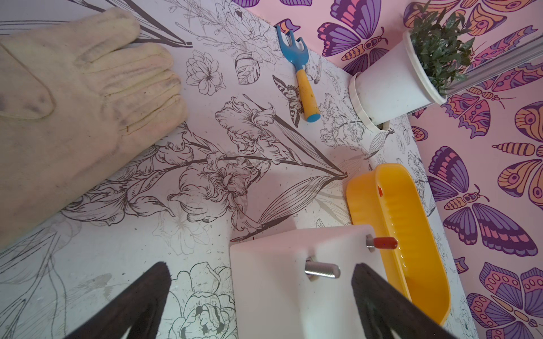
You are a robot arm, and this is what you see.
**Question:** Tell me how far into the scene pixel (218, 224) sits, measured from the camera. Roughly is fine.
**Answer:** around 21 cm

**Question:** What's the straight distance from pixel (423, 39) over to pixel (317, 87)? Roughly is fine.
**Answer:** around 21 cm

**Question:** What distance separates pixel (213, 44) from the camera? Roughly is fine.
**Answer:** around 28 cm

**Question:** depth of pixel (423, 39)
Roughly is fine.
**Answer:** around 37 cm

**Question:** I want to know how far pixel (317, 87) is from the camera. Roughly is fine.
**Answer:** around 41 cm

**Question:** Looking at this photo, is pixel (188, 32) farther from the camera than pixel (73, 181)? Reply YES or NO.
**Answer:** YES

**Question:** What's the z-distance of pixel (258, 69) from the camera? Roughly is fine.
**Answer:** around 32 cm

